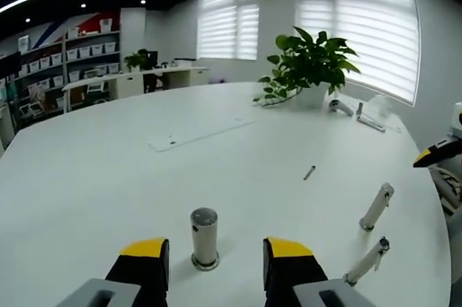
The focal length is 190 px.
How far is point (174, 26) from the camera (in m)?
4.002
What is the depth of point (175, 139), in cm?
39.5
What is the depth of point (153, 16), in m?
4.011
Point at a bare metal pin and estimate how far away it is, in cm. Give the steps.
Pixel: (203, 237)
Edges: (192, 238), (217, 238)
Apparent size = 217 - 192 = 25 px
True size ≈ 1.9 cm
Depth = focal length × true size / apparent size = 190 × 1.9 / 25 = 14.4 cm
